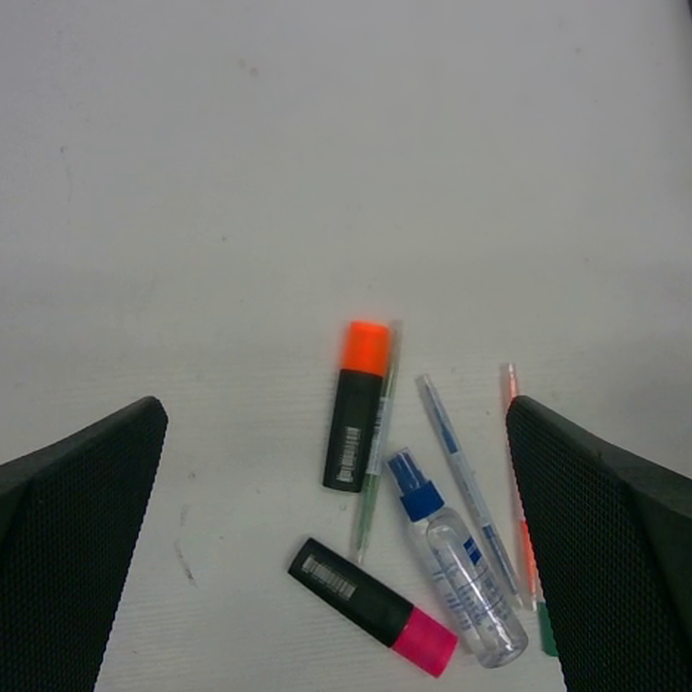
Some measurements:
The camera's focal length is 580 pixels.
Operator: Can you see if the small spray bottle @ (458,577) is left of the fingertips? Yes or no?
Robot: no
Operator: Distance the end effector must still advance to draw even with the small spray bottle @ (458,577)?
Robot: 3.5 cm from the fingertips.
